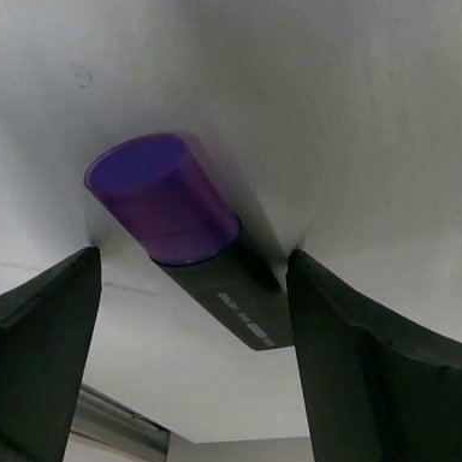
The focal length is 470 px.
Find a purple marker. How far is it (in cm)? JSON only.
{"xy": [149, 182], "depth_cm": 10.2}
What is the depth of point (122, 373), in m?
0.234
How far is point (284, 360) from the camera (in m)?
0.209
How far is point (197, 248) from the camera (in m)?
0.117
